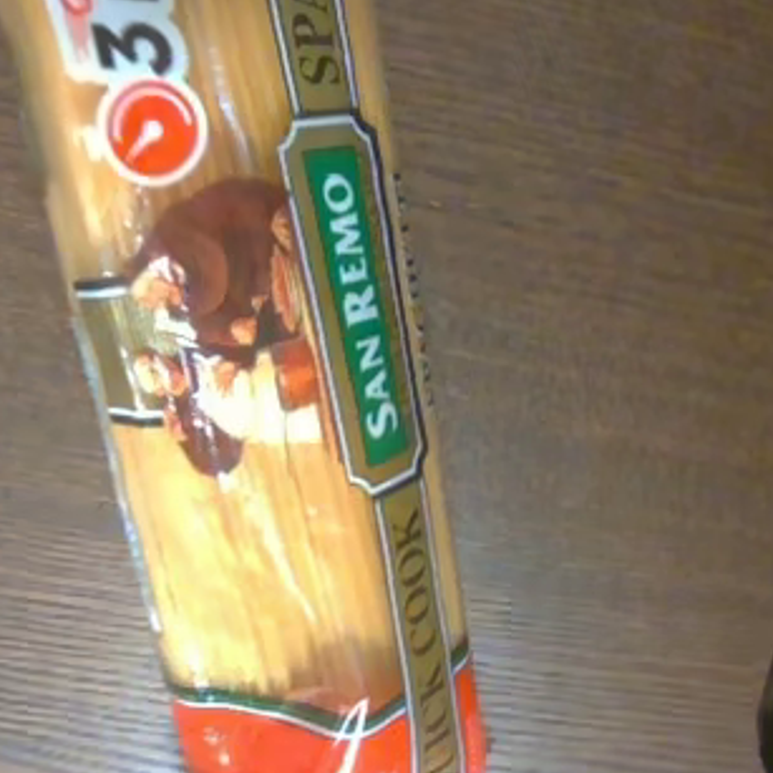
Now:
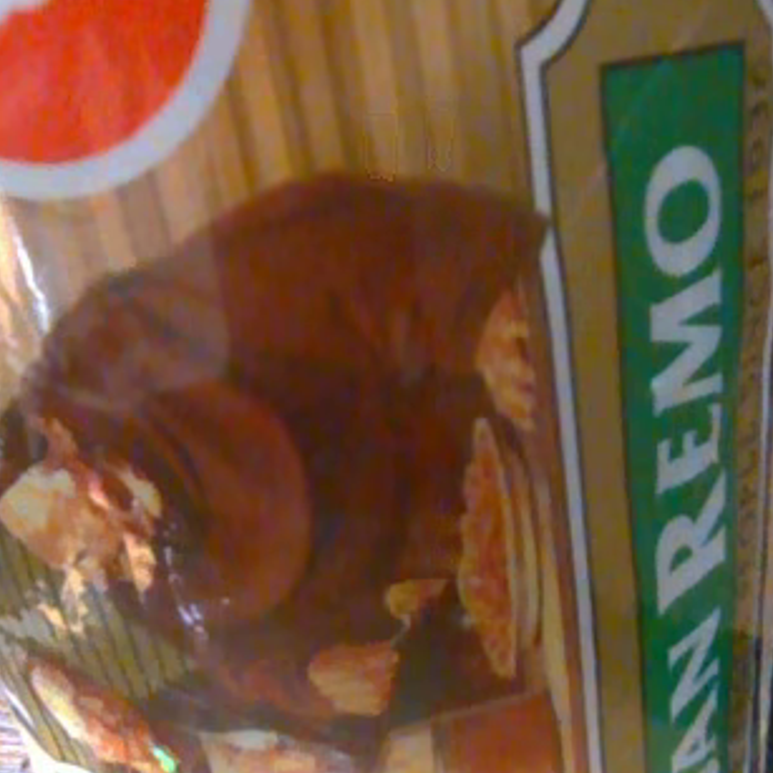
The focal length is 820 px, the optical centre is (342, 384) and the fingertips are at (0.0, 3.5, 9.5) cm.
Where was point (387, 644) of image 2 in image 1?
[252, 317]
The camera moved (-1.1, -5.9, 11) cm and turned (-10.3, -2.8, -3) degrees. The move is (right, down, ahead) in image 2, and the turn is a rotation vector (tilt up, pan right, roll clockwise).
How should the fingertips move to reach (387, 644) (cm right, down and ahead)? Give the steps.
Same point in image 1: (252, 317)
Lens distortion: small
Corrected for the turn = (252, 317) rotated by (10.3, 2.8, 3) degrees = (298, 162)
Disparity in y = 162 - 644 = -482 px
Pixels from centre = 162 - 384 = -222 px
Depth = (focal length * move down - pixels from centre * move ahead) / disparity = (820 * (-5.9) - (-222) * 11) / (-482) = (-4838 - (-2442)) / (-482) = -2396 / (-482) = 5.0 cm
Right of the camera = (x - centre x) * depth / focal length = (387 - 342) * 5.0 / 820 = 0.3 cm
Down from the camera = (y - centre y) * depth / focal length = (644 - 384) * 5.0 / 820 = 1.6 cm
From the fingertips = (right, down, depth) - fingertips = (0.3, 1.6, 5.0) - (0.0, 3.5, 9.5) = (0.3, -1.9, -4.5) cm
If I closed now, would that point be between the fingertips? no
